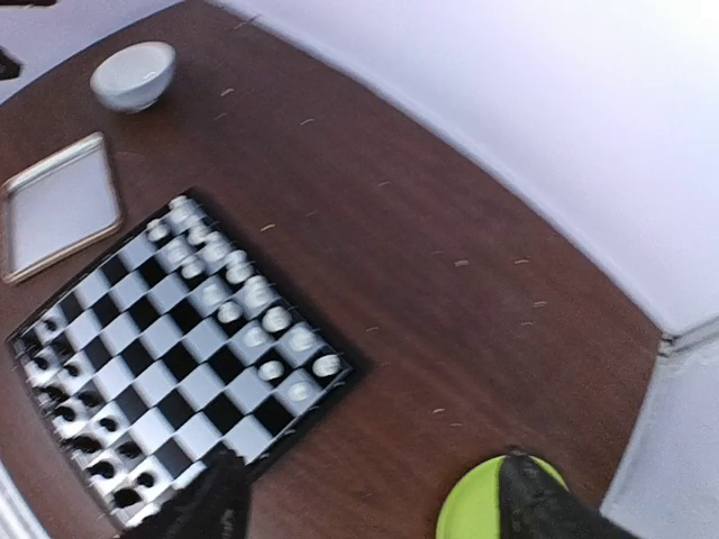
**Check the distance from my fingertips to the toppled black pawn at <126, 496>. Tell me briefly.**
30.4 centimeters from the fingertips.

**Is the board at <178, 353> inside 40 centimeters of the manipulator's finger tips? Reply YES or NO.**
YES

